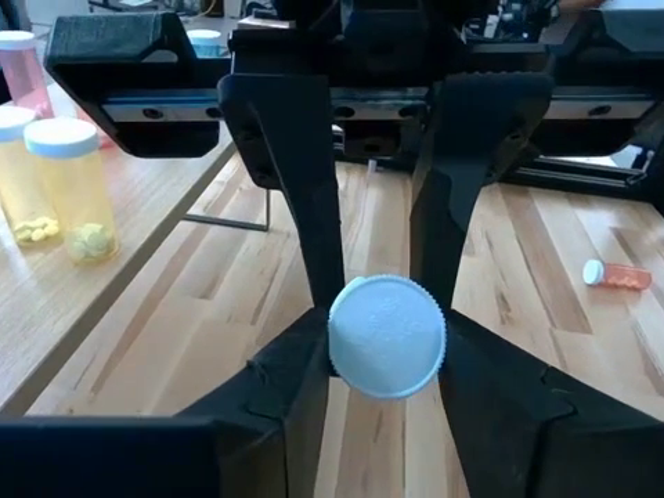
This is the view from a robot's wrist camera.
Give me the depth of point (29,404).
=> 16.5 cm
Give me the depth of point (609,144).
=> 14.3 cm
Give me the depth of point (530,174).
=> 64.7 cm
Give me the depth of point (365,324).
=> 9.5 cm
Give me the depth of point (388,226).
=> 53.8 cm
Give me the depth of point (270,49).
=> 13.3 cm
